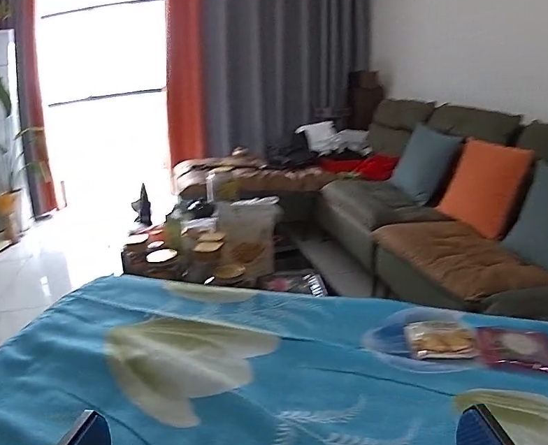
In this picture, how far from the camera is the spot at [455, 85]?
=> 264 centimetres
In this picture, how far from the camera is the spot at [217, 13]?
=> 353 centimetres
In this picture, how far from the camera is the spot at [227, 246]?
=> 120 centimetres
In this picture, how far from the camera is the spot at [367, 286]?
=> 198 centimetres
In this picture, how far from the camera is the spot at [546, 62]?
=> 182 centimetres
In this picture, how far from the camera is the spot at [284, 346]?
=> 37 centimetres
